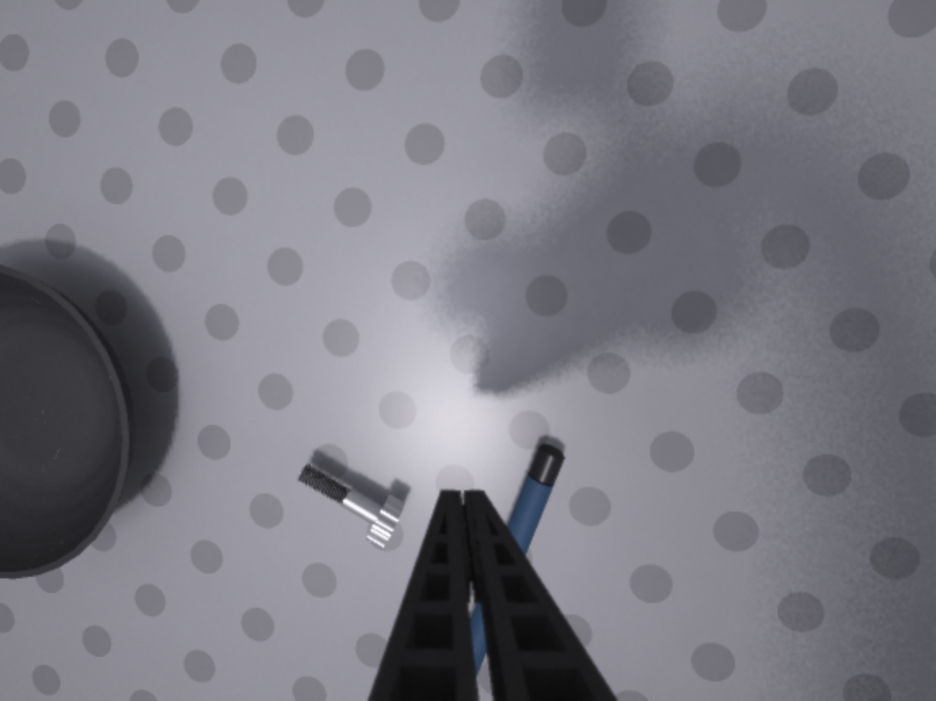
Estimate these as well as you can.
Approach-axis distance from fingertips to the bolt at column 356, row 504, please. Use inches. Roughly 2.0 inches ahead of the tips.
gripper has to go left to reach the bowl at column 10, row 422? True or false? True.
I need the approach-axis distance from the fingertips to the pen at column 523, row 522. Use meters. Still 0.043 meters.
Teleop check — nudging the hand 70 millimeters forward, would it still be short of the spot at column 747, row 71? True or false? False.
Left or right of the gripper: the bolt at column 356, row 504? Going by the photo, left.
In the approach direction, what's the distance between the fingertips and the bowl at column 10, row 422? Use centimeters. Around 8.5 centimeters forward.
